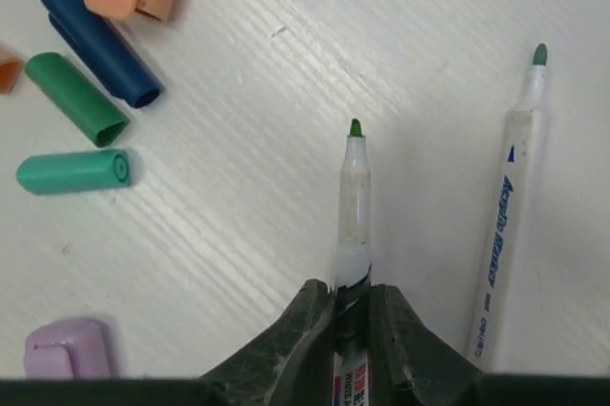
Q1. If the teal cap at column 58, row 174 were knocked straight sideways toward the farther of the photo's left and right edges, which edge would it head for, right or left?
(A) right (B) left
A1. A

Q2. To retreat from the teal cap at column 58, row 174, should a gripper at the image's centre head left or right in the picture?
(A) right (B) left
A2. A

